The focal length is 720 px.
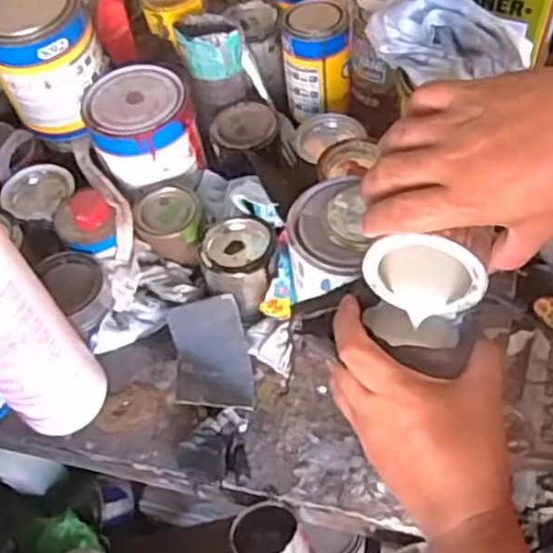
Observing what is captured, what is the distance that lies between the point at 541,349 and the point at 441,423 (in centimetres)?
123.8

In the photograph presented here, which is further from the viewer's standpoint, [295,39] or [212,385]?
[295,39]

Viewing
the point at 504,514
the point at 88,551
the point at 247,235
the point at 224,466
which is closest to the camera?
the point at 504,514

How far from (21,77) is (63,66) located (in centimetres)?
4.0

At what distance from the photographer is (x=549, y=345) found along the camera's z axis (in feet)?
5.130

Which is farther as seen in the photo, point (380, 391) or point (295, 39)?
point (295, 39)

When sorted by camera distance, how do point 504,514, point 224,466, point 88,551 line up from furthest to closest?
point 88,551 → point 224,466 → point 504,514

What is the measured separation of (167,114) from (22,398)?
288 millimetres

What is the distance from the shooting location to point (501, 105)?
0.388 metres

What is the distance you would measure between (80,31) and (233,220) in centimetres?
23.4

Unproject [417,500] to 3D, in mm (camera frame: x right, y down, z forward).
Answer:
(83, 132, 425)

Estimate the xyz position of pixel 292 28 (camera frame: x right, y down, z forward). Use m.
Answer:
(0.016, -0.255, 0.735)

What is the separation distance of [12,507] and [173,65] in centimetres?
68.1

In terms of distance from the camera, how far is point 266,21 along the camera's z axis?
77.9cm

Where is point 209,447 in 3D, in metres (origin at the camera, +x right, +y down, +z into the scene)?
(-0.057, 0.145, 0.615)

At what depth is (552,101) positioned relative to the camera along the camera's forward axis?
1.222 feet

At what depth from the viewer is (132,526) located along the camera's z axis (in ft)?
3.470

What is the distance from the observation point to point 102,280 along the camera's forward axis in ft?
2.198

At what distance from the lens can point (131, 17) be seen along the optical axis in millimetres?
849

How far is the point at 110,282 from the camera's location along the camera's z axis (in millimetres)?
676

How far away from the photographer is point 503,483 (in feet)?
1.356

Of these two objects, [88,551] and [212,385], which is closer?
[212,385]

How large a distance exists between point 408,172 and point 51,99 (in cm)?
43.1
